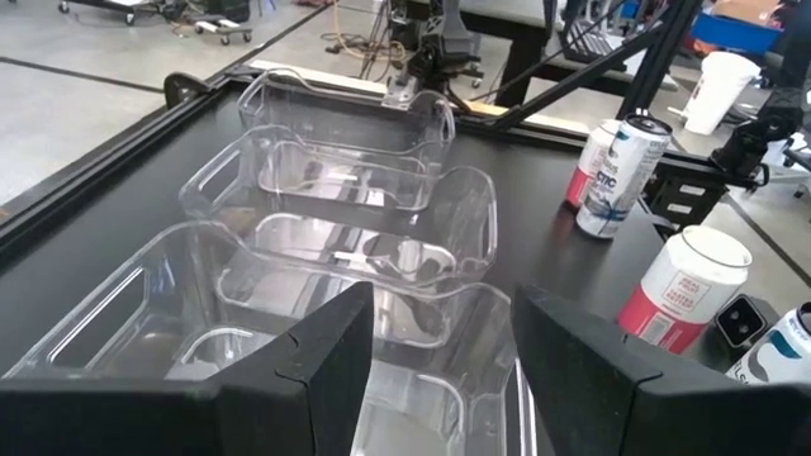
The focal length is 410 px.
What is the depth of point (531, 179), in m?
0.657
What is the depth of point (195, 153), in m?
0.572
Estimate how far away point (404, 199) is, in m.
0.527
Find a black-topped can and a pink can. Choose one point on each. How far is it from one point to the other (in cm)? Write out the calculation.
Black-topped can: pixel (640, 143), depth ≈ 46.9 cm
Pink can: pixel (697, 274), depth ≈ 33.5 cm
Gap in the image plane ≈ 13.9 cm
Depth gap = 46.9 − 33.5 = 13.4 cm
Straight-line distance = √(gap in the image plane² + depth gap²) = √(13.9² + 13.4²) = 19.3 cm
